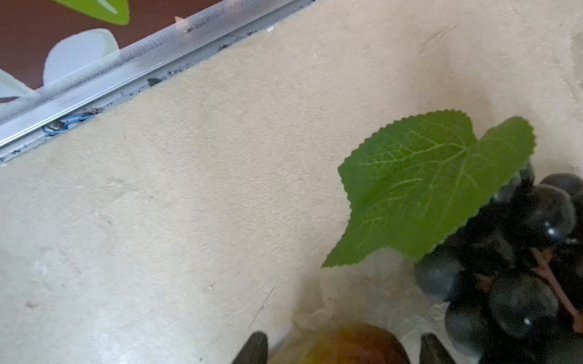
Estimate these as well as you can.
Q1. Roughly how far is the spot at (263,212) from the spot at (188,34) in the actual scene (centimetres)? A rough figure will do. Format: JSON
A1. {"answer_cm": 13}

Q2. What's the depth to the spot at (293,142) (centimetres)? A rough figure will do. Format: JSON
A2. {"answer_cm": 14}

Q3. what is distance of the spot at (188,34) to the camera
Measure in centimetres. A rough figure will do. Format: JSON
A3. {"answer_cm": 20}

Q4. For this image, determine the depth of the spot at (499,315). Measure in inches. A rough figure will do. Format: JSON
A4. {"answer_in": 3}

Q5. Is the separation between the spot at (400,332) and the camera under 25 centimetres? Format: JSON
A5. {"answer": true}

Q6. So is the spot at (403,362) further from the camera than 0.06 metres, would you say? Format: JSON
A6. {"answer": true}

